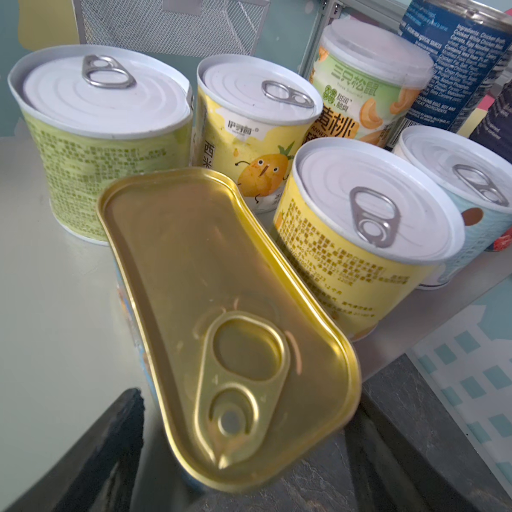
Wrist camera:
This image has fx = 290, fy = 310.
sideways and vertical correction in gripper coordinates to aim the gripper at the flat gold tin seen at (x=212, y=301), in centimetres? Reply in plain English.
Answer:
To line the gripper up with the flat gold tin seen at (x=212, y=301) in its own frame, it should move 0.8 centimetres left and 3.4 centimetres up.
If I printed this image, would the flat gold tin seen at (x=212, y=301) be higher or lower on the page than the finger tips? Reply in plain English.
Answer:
The flat gold tin seen at (x=212, y=301) is higher in the image.
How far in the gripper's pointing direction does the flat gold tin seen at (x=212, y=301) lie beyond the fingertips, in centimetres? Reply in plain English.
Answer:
Depth-wise, along the approach, the flat gold tin seen at (x=212, y=301) lies in front of the fingers by 0.9 centimetres.
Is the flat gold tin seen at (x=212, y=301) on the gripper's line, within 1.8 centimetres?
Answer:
No
